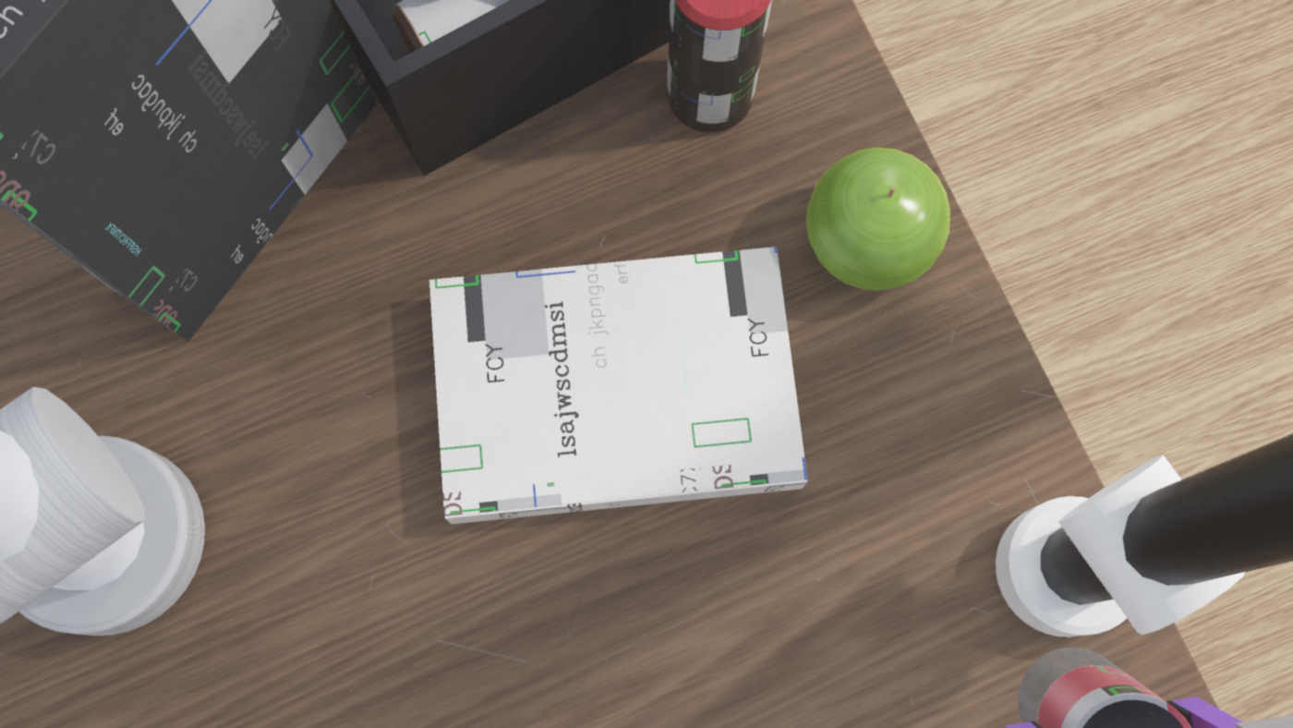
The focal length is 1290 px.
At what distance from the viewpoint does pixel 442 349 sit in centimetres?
72.4

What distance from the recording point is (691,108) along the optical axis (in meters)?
0.756

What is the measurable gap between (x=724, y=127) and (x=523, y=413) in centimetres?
21.3

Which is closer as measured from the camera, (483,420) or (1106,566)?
(1106,566)

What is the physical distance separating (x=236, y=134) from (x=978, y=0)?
1.429 m

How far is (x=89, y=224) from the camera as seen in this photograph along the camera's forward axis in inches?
23.50

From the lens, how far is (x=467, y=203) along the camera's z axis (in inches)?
30.46

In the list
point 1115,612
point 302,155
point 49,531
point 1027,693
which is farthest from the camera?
point 302,155

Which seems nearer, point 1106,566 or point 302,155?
point 1106,566

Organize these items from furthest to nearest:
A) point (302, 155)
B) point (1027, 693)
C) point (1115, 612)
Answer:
point (302, 155)
point (1115, 612)
point (1027, 693)

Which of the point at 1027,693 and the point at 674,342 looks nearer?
the point at 1027,693

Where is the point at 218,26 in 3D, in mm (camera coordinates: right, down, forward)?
(-197, -156, 596)

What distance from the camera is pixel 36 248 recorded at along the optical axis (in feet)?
2.513

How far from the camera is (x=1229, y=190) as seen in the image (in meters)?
1.783

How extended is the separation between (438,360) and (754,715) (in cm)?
26.1

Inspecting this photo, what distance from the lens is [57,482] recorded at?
57.5 centimetres

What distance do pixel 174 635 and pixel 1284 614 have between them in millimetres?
1429

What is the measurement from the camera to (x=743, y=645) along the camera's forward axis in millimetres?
711

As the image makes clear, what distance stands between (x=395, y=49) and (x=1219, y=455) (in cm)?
131.3

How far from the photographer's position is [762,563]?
0.722 meters

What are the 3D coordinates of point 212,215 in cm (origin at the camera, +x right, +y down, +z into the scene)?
(-23.2, -7.9, 69.2)

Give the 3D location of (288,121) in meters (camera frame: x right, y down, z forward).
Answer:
(-0.195, -0.132, 0.705)

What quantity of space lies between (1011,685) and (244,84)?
51.3 cm
